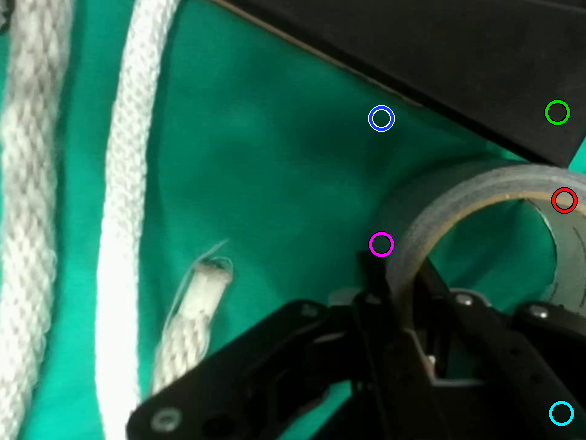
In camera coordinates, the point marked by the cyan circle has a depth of 74 millimeters.
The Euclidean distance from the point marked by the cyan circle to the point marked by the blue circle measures 124 millimeters.
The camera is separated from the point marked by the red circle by 139 millimeters.
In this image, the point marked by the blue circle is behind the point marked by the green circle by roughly 30 millimeters.
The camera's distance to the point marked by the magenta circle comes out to 162 millimeters.
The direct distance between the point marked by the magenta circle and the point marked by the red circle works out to 60 millimeters.
